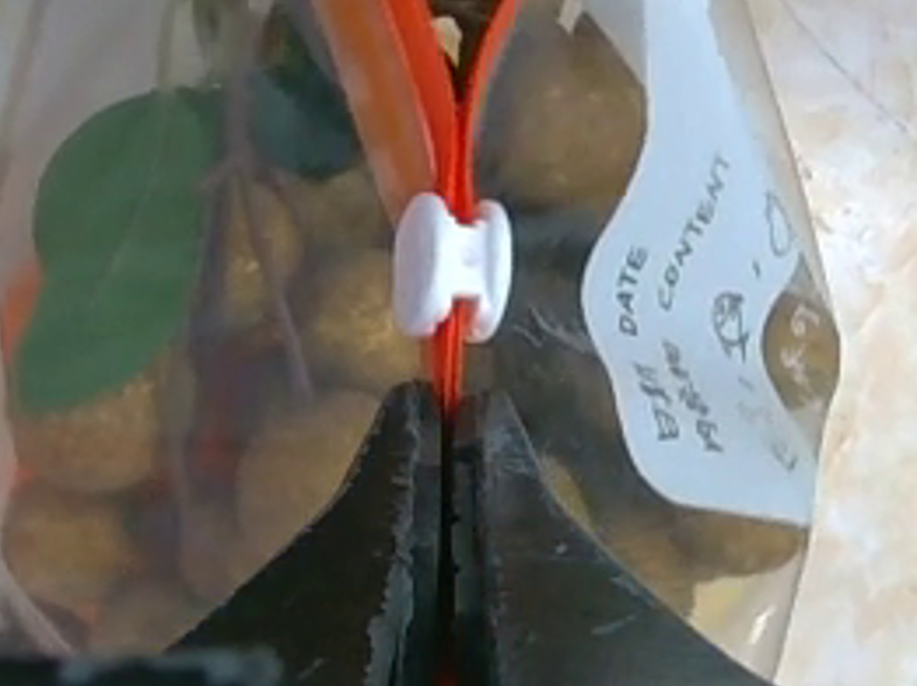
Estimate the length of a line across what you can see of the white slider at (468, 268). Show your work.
Actual span: about 1.3 cm
Edges: (392, 264), (511, 271)
Apparent span = sqrt((511 - 392)^2 + (271 - 264)^2) = 119 px
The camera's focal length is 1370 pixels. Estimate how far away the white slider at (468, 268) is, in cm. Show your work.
Distance = focal length * actual span / apparent span = 1370 * 1.3 / 119 = 15.0 cm
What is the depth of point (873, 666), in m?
0.381
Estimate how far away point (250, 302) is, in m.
0.164
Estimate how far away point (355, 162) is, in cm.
15.6
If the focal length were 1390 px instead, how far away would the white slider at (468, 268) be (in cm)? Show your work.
Distance = focal length * actual span / apparent span = 1390 * 1.3 / 119 = 15.2 cm
